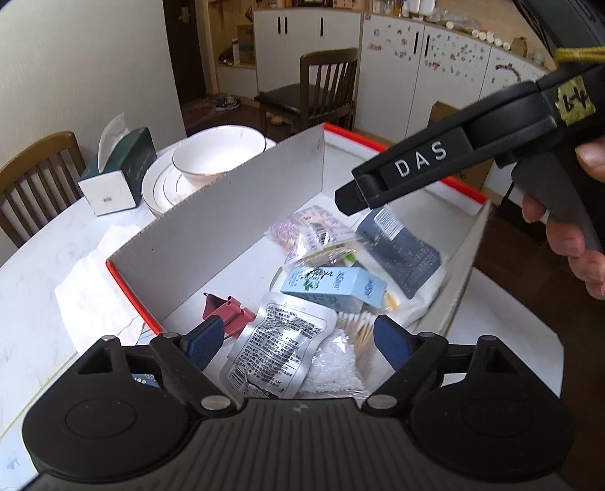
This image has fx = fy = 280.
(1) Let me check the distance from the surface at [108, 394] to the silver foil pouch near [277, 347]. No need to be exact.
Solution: 16 centimeters
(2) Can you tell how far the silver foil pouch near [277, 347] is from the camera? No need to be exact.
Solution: 21 centimeters
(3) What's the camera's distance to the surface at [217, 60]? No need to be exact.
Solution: 234 centimeters
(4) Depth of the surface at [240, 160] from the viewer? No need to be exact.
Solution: 35 centimeters
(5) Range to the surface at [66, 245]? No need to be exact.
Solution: 33 centimeters
